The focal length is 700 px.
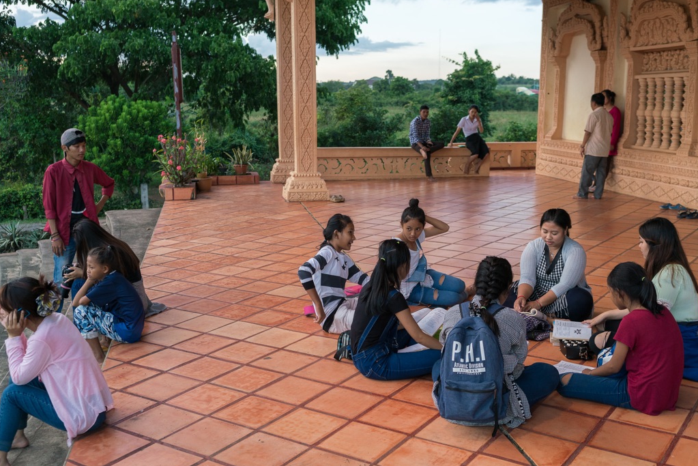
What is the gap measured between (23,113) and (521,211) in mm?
15862

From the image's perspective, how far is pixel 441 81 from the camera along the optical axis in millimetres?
25198

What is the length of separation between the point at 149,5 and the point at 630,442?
1723 centimetres

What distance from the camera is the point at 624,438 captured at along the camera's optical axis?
3014mm

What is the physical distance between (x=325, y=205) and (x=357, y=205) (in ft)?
1.51

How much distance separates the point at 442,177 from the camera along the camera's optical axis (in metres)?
13.0

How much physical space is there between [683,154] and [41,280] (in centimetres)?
853

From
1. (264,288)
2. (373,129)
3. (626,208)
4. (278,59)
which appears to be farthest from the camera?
(373,129)

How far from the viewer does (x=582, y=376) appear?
3415mm

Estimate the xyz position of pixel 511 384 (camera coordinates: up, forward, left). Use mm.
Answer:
(-675, 3106, -724)

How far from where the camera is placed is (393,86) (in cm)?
3349

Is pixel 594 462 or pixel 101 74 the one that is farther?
pixel 101 74

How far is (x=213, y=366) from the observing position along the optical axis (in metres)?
3.97

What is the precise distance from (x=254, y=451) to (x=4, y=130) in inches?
792

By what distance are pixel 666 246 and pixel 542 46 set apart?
10.6 meters

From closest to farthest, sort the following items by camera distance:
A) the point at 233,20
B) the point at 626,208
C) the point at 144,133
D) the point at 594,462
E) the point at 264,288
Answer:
the point at 594,462 → the point at 264,288 → the point at 626,208 → the point at 144,133 → the point at 233,20

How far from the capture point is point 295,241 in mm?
7344

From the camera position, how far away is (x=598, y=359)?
3613 millimetres

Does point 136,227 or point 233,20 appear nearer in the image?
point 136,227

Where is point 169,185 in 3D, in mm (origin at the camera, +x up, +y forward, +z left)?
(741, 10849, 2784)

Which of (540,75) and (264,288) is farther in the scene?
(540,75)

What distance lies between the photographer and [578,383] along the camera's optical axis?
11.1ft

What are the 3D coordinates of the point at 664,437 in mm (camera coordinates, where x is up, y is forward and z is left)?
(-888, 3019, -1368)
